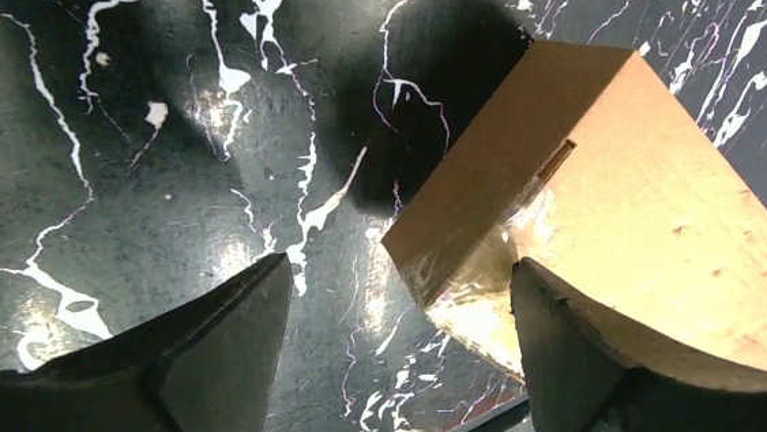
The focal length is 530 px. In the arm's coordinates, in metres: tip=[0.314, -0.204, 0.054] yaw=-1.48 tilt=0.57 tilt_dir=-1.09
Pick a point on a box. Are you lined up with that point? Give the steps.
Box: at (583, 172)
Spot straight below the gripper: (334, 186)
Offset right in the picture ≈ 0.052 m
Offset up in the picture ≈ 0.021 m
Picture right, in the arm's axes = (cos(yaw), sin(yaw)) = (cos(-1.48), sin(-1.48)) = (0.091, -0.996)
Picture up, in the arm's axes = (-sin(yaw), cos(yaw)) = (0.996, 0.091)
Move = offset right × picture right + offset up × picture up = 0.052 × (0.091, -0.996) + 0.021 × (0.996, 0.091) = (0.026, -0.050) m
Target = tip + move = (0.314, -0.204) + (0.026, -0.050) = (0.340, -0.254) m
Length of the move = √(0.026² + (-0.050)²) = 0.056 m
Lined up (within 0.02 m)? 0.056 ≥ 0.02, so no
